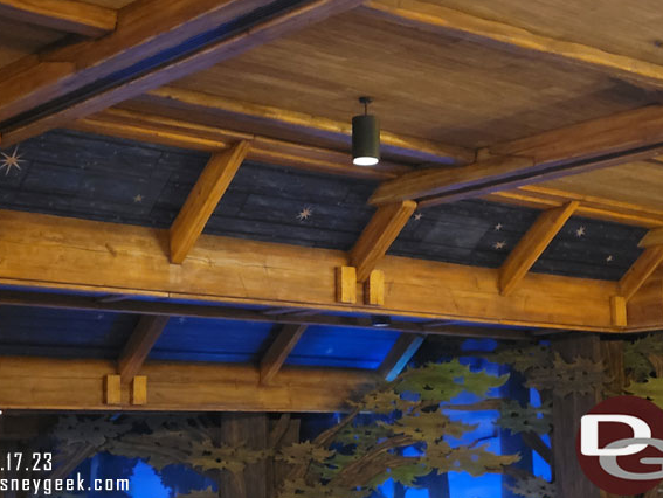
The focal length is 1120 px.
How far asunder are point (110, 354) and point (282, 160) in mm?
2275

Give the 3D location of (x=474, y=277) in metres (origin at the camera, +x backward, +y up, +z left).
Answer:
(-7.52, -0.19, -0.96)

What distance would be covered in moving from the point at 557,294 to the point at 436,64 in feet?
11.8

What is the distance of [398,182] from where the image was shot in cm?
651

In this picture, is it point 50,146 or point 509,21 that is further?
point 50,146

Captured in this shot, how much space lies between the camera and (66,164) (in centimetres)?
553

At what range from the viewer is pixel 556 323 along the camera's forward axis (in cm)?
792

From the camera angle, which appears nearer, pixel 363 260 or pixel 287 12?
pixel 287 12

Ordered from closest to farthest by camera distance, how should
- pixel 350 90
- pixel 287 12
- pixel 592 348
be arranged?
pixel 287 12 → pixel 350 90 → pixel 592 348

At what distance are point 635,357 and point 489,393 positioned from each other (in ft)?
4.03

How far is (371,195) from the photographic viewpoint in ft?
21.9

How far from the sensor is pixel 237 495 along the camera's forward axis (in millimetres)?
8229

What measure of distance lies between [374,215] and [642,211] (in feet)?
6.68

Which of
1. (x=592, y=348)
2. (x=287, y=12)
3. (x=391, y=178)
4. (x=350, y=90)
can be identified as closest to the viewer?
(x=287, y=12)

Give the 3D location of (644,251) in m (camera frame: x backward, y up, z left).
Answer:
(-8.20, -0.02, -2.29)

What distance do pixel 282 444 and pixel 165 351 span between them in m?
1.32

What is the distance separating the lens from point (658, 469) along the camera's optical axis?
27.0 feet

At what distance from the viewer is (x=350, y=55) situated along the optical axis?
467cm

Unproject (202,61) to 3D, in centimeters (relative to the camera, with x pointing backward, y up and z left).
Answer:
(-404, 68, 46)

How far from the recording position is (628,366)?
28.0ft

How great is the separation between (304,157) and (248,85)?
108cm

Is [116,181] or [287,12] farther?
[116,181]

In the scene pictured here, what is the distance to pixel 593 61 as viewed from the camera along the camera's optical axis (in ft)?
14.7
